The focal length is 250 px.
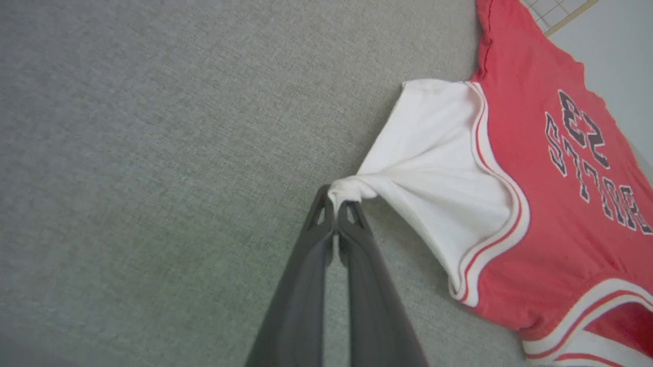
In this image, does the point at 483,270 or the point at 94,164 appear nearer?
the point at 94,164

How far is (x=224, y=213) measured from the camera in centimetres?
11.2

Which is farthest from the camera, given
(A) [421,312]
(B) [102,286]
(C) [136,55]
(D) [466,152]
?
(D) [466,152]

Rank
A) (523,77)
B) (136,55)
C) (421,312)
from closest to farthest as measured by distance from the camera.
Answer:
1. (136,55)
2. (421,312)
3. (523,77)

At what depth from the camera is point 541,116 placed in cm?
22.7

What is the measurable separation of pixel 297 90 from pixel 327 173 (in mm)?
49

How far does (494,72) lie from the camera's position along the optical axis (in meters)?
0.206

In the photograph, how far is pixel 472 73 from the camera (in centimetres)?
20.8

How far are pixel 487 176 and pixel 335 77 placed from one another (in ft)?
0.369

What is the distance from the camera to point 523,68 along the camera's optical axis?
0.246m

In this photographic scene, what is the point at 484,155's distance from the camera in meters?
0.165

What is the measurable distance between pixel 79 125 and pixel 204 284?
8.6cm

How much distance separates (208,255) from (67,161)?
0.225ft

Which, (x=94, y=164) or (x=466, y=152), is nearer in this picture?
(x=94, y=164)

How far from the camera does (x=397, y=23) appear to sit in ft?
0.619

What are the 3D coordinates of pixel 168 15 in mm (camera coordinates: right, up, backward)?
(-81, 81, -124)

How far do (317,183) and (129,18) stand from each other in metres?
0.123

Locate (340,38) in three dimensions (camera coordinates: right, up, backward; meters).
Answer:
(0.009, 0.087, -0.160)

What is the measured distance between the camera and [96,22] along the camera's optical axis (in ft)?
0.364

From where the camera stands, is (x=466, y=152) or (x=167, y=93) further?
(x=466, y=152)

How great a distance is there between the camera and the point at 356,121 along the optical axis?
14.7 cm

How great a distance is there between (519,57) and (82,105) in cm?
35.1

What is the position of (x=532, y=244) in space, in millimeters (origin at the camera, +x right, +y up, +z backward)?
(124, -43, -144)
